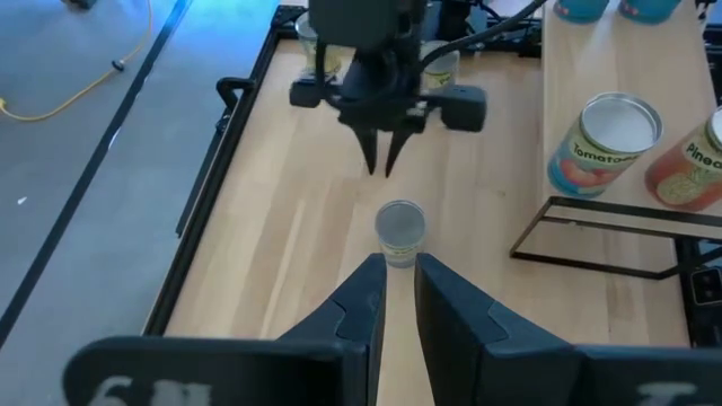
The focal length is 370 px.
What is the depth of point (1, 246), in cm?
159.6
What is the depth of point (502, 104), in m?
0.66
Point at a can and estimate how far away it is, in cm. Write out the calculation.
Pixel: (615, 130)
Opposite edges: (576, 120), (625, 168)
Apparent size = sqrt((625 - 576)**2 + (168 - 120)**2) = 69 px
True size ~ 6.3 cm
Distance from the camera = focal length * true size / apparent size = 370 * 6.3 / 69 = 33.8 cm
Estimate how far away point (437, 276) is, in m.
0.09
